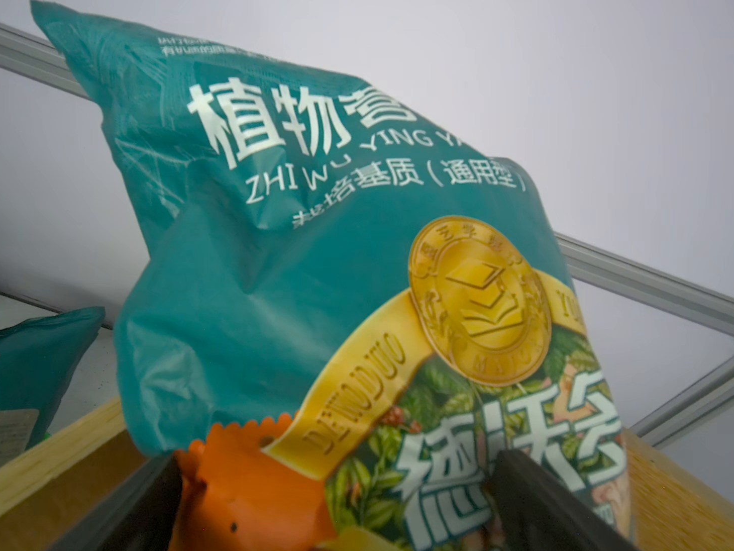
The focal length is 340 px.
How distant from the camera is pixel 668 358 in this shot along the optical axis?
523 mm

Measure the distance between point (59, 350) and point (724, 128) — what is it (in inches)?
26.85

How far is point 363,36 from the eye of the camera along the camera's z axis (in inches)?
12.56

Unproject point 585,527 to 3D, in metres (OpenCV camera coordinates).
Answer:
(0.042, 0.045, 0.069)

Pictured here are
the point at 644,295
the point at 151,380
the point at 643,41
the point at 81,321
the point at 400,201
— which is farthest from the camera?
the point at 644,295

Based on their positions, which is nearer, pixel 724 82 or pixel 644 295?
pixel 724 82

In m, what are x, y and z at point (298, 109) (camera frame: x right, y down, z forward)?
(-0.027, -0.059, 0.128)

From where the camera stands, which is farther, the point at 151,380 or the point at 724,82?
the point at 724,82

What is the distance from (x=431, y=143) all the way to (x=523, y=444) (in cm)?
10.1

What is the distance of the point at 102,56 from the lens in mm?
117

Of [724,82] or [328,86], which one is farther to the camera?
[724,82]

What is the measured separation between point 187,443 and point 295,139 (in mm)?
99

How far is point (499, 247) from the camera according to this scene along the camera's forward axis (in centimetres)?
12.0

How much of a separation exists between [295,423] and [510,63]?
1.172 ft

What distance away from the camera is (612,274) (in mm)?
448

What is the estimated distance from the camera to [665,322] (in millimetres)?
488

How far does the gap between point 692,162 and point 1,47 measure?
73.5 cm

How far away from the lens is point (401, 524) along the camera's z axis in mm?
82

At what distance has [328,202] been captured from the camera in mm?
119

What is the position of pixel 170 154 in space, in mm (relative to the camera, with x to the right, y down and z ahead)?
(-73, -42, 118)

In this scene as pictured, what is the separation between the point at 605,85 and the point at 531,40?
80 millimetres

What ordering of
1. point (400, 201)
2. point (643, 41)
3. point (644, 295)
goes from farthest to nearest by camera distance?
point (644, 295) > point (643, 41) > point (400, 201)

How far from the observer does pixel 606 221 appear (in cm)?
41.2
